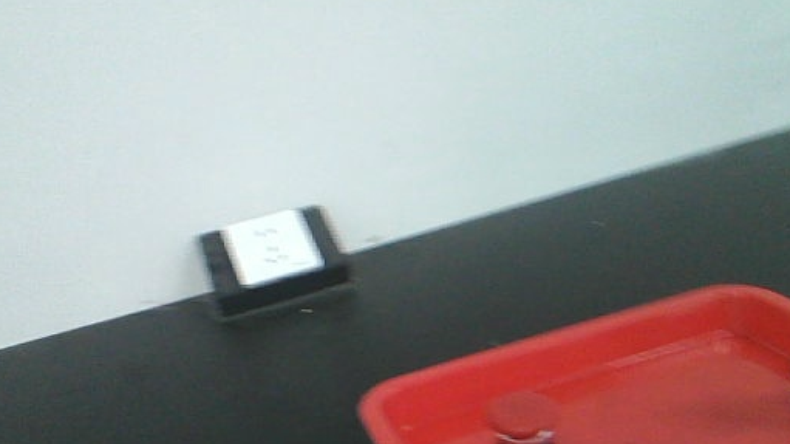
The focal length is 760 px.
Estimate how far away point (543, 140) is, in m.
0.95
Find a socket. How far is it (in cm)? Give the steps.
Pixel: (275, 257)
Edge pixels: (210, 276), (335, 240)
Size in the image = √((335 − 210)² + (276 − 240)²) = 130 px
Real size ≈ 14.2 cm
Distance = focal length × real size ÷ size in the image = 760 × 14.2 ÷ 130 = 83.0 cm
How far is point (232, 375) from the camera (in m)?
0.70
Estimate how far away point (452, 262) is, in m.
0.84
